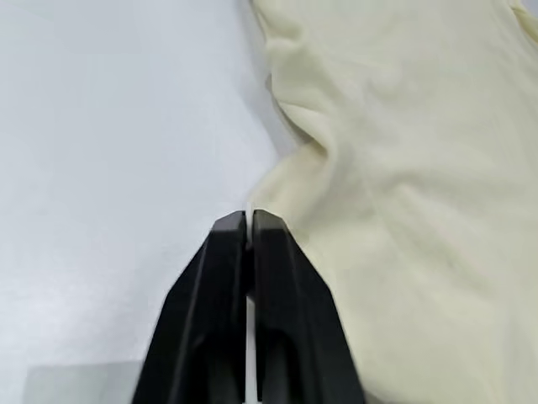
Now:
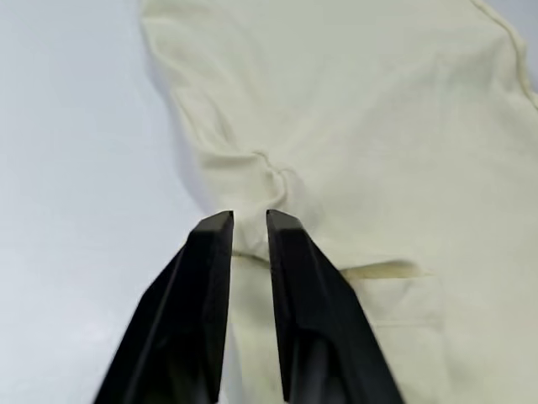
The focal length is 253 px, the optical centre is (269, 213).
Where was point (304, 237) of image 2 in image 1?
on the gripper
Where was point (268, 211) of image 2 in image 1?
on the gripper
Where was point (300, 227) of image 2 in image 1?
on the gripper
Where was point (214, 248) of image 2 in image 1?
on the gripper
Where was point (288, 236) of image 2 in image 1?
on the gripper
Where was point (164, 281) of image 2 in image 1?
on the gripper
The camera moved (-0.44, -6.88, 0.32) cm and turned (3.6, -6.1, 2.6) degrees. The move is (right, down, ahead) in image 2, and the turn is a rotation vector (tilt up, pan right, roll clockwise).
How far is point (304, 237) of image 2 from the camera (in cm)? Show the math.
Match in image 1: it moves with the camera, so can't triangulate
Depth ≈ 7.2 cm
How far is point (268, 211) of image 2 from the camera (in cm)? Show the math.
Match in image 1: it moves with the camera, so can't triangulate
Depth ≈ 8.9 cm
